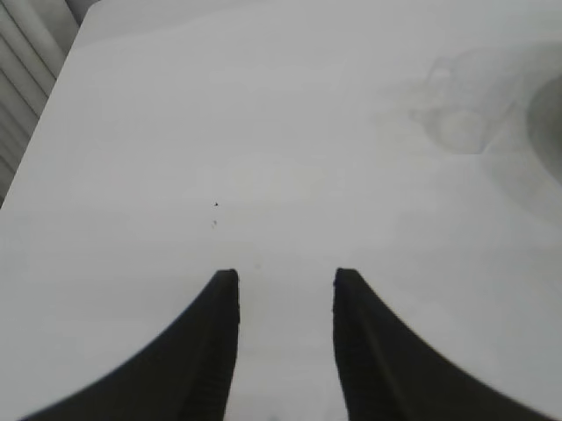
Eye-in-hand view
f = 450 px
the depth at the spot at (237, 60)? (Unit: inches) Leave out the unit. 21.8
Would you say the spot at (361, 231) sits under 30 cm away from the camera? no
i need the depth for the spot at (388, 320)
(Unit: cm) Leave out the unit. 9.4
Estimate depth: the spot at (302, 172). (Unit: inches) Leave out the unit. 17.8
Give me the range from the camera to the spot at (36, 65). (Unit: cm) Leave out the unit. 64.6
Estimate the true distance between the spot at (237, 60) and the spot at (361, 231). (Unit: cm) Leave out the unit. 27.7
